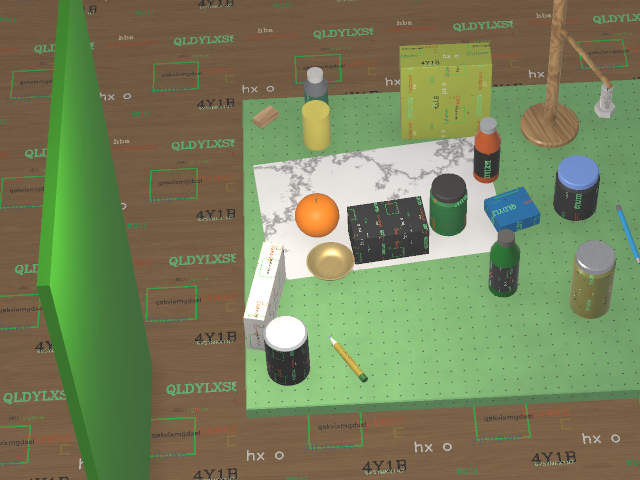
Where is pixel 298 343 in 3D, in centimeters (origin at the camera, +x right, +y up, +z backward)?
(-3.6, -17.2, -303.9)

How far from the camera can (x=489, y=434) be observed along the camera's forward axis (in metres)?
4.096

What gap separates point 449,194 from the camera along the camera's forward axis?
3232 mm

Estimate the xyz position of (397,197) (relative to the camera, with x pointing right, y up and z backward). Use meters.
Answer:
(0.143, 0.078, -3.372)

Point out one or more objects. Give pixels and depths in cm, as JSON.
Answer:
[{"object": "jar", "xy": [448, 204], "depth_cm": 323.9}, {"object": "block", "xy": [265, 117], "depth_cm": 349.0}]

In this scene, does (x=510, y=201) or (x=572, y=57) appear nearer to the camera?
(x=510, y=201)

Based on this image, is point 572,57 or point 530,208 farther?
point 572,57

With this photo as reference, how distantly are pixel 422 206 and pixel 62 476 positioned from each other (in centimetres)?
125.1

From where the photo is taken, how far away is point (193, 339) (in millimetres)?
4292

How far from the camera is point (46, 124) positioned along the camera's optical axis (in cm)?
474.0

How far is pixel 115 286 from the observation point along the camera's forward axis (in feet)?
11.878

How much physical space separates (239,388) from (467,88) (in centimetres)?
114.2

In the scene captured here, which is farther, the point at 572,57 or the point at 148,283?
the point at 572,57

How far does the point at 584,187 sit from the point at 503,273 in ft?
0.751

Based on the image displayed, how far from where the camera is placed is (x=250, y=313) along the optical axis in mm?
3104

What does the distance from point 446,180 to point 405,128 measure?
22.1cm

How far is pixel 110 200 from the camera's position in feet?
11.848

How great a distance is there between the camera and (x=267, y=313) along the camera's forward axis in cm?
312.1
